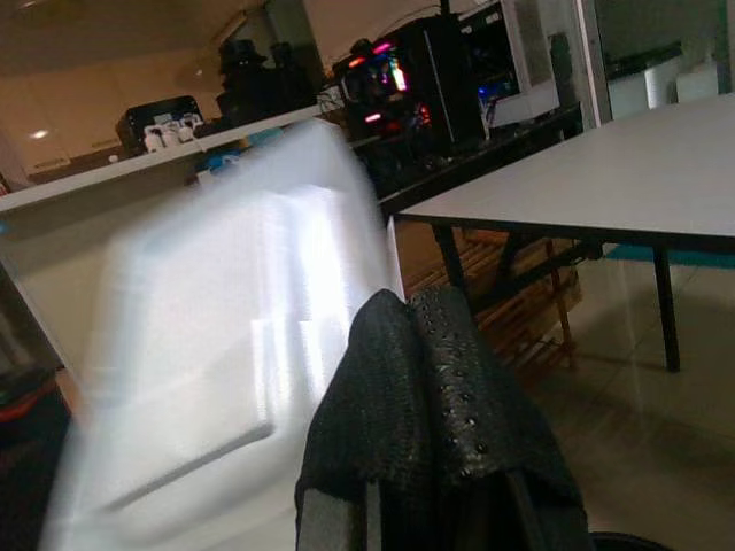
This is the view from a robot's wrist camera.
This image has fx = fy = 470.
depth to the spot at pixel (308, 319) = 0.116 m
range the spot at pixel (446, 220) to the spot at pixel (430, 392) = 0.782 m
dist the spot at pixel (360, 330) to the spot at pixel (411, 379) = 0.015 m
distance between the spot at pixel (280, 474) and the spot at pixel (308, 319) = 0.036 m
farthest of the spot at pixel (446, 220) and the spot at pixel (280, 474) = the spot at pixel (446, 220)
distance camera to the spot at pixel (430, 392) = 0.063 m
